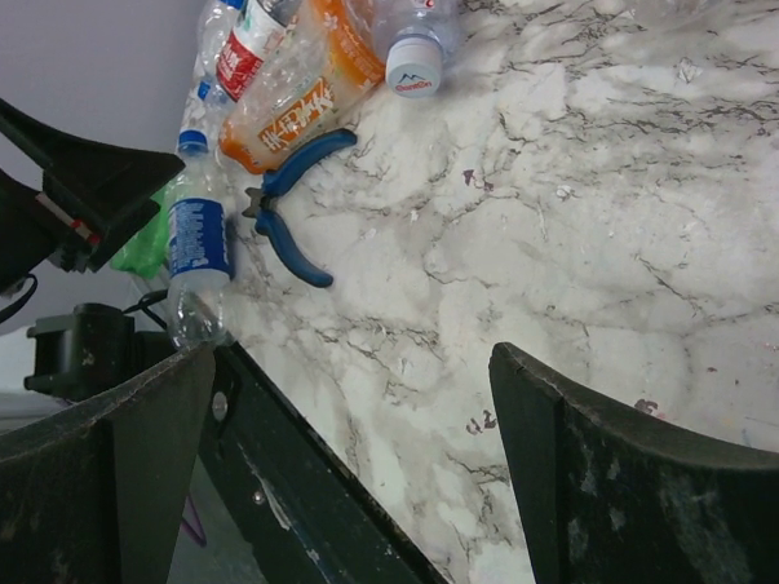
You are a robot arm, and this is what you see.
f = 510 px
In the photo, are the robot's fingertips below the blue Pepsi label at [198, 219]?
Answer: Yes.
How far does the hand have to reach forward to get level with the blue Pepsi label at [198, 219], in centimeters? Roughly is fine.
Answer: 29 cm forward.
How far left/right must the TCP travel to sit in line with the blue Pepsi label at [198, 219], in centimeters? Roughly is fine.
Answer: Close to 16 cm to the left.
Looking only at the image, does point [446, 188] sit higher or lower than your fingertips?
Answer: Point [446, 188] is higher in the image.
